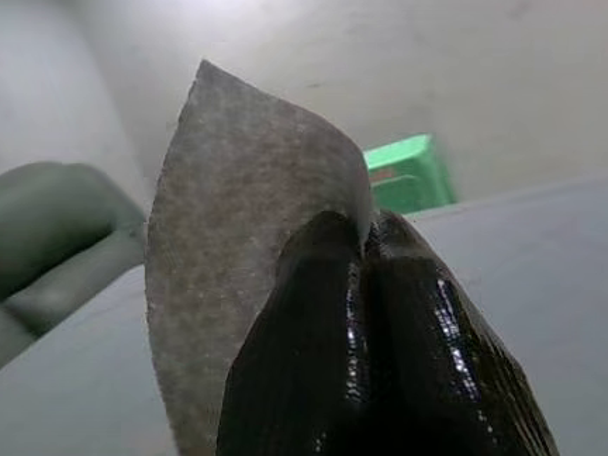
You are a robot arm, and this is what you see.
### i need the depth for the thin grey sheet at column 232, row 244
about 10.9 centimeters

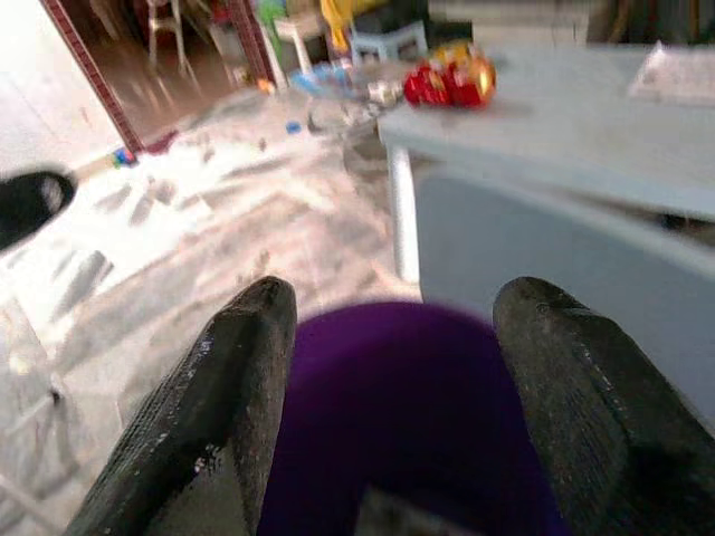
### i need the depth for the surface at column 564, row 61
about 100.8 centimeters

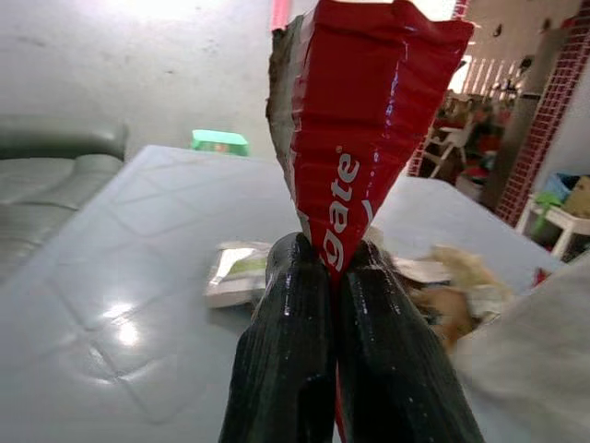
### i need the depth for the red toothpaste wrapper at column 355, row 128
about 7.3 centimeters

